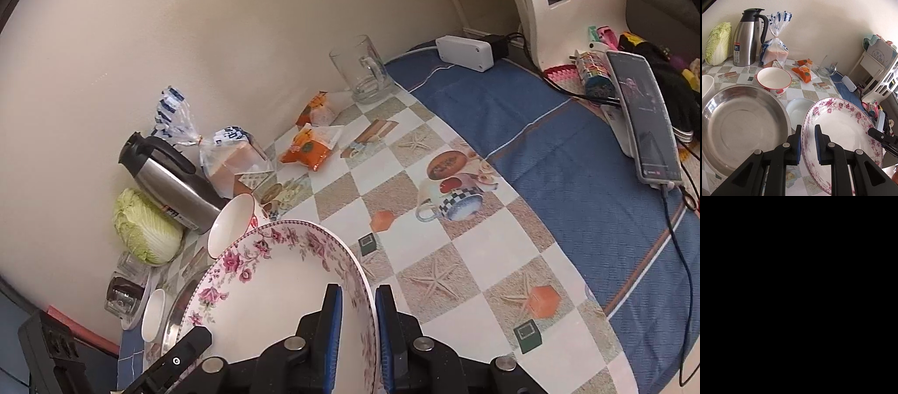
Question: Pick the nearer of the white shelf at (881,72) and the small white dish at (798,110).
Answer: small white dish

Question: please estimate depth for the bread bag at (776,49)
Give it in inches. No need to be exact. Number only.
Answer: 13

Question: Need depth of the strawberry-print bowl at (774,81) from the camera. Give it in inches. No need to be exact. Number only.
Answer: 13

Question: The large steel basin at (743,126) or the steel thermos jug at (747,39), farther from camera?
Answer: steel thermos jug

